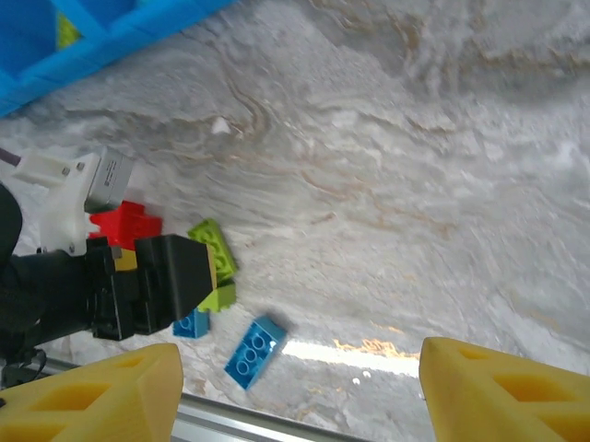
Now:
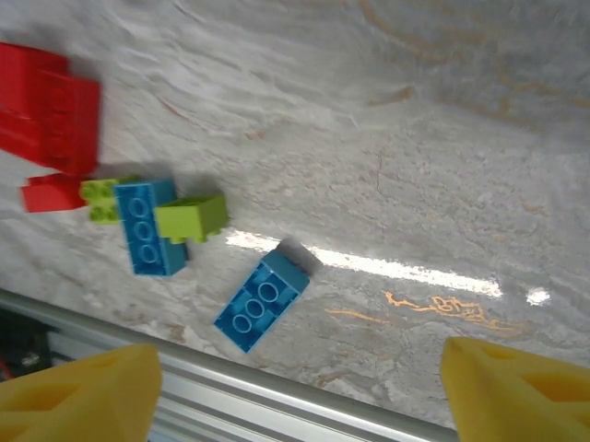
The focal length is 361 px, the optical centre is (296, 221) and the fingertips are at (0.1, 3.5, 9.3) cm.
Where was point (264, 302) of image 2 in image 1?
[256, 350]
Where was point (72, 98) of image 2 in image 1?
[144, 227]
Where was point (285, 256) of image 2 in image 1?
[270, 319]
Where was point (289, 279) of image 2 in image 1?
[272, 333]
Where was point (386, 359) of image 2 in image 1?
[341, 391]
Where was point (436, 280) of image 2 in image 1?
[363, 328]
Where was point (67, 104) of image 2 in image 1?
[141, 231]
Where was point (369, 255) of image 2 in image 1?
[321, 315]
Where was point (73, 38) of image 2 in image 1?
[148, 194]
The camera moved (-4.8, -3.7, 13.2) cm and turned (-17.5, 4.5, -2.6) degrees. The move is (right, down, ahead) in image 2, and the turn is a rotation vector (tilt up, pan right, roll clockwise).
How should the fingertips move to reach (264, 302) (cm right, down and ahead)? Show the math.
Same point in image 1: (256, 350)
Lens distortion: small
Without the rotation = (256, 350) rotated by (17.5, -4.5, 2.6) degrees = (227, 233)
Parallax in y = 233 - 302 = -69 px
Pixels from centre = 233 - 221 = 12 px
Depth = (focal length * move down - pixels from centre * move ahead) / parallax = (361 * (-3.7) - 12 * 13.2) / (-69) = (-1335.7 - 158.4) / (-69) = -1494.1 / (-69) = 21.7 cm
Right of the camera = (x - centre x) * depth / focal length = (264 - 296) * 21.7 / 361 = -1.9 cm
Down from the camera = (y - centre y) * depth / focal length = (302 - 221) * 21.7 / 361 = 4.9 cm
From the fingertips = (right, down, depth) - fingertips = (-1.9, 4.9, 21.7) - (0.1, 3.5, 9.3) = (-2.0, 1.4, 12.4) cm
Would the fingertips close on that exact spot? no
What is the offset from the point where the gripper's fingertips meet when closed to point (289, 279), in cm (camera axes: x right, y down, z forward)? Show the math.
Same point in image 1: (272, 333)
Lens distortion: small
Without the rotation = (272, 333) rotated by (17.5, -4.5, 2.6) degrees = (242, 218)
Parallax in y = 218 - 279 = -61 px
Pixels from centre = 218 - 221 = -3 px
Depth = (focal length * move down - pixels from centre * move ahead) / parallax = (361 * (-3.7) - (-3) * 13.2) / (-61) = (-1335.7 - (-39.6)) / (-61) = -1296.1 / (-61) = 21.2 cm
Right of the camera = (x - centre x) * depth / focal length = (289 - 296) * 21.2 / 361 = -0.4 cm
Down from the camera = (y - centre y) * depth / focal length = (279 - 221) * 21.2 / 361 = 3.4 cm
From the fingertips = (right, down, depth) - fingertips = (-0.4, 3.4, 21.2) - (0.1, 3.5, 9.3) = (-0.5, -0.1, 11.9) cm
Would the fingertips close on that exact spot? no
